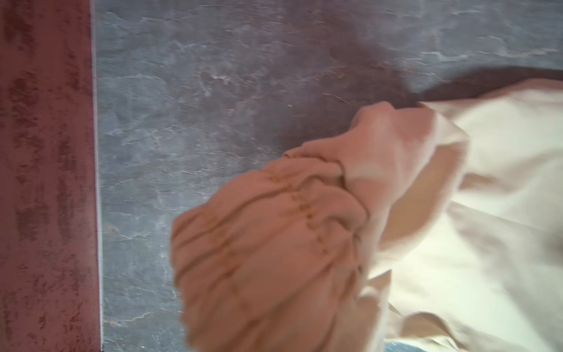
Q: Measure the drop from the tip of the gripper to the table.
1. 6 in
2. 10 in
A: 1.
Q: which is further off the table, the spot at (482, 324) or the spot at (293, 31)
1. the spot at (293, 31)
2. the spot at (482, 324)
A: 2.
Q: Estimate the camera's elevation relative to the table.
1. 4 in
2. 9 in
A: 2.
